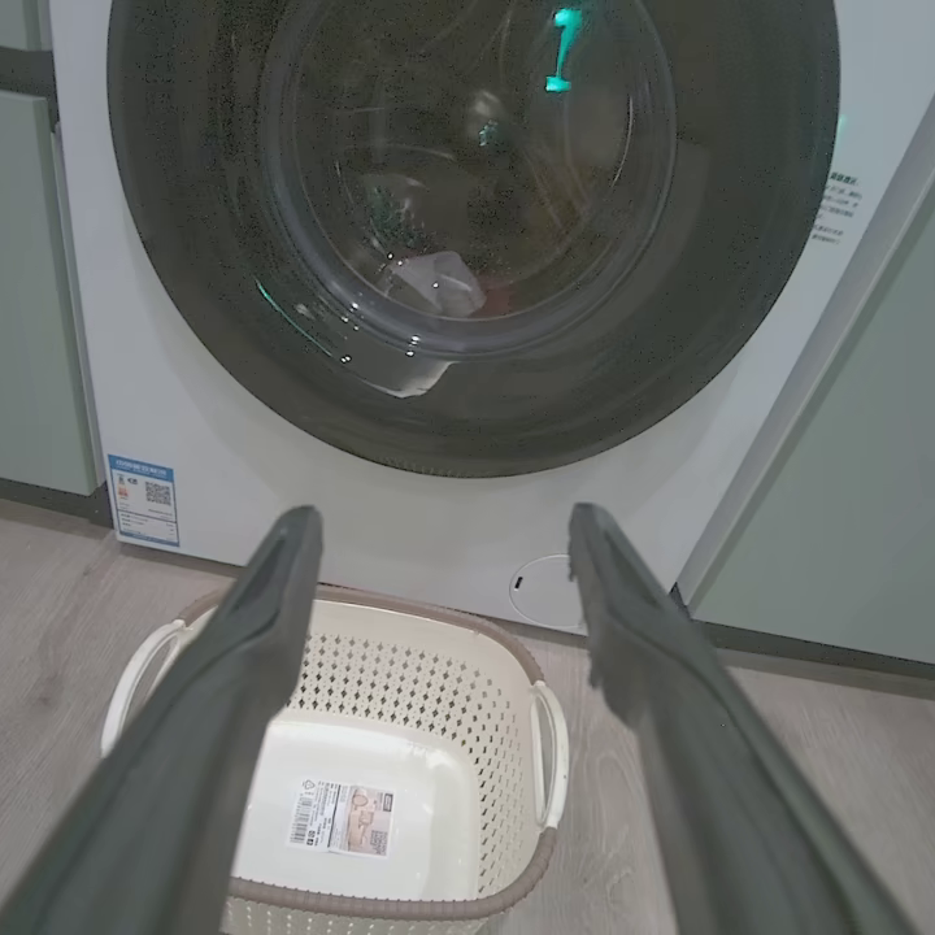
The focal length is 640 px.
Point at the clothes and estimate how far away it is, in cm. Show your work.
Location: (439, 281)
Endpoints: (417, 256), (477, 309)
Apparent size = √((477 - 417)² + (309 - 256)²) = 80 px
Real size ≈ 6.7 cm
Depth = focal length · real size / apparent size = 640 · 6.7 / 80 = 53.6 cm
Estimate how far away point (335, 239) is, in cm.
53.1
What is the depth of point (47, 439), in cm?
64.2
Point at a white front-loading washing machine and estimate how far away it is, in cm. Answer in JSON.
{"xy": [209, 469], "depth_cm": 63.5}
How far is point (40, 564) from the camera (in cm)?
71.3
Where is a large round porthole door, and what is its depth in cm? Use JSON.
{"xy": [468, 220], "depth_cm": 50.9}
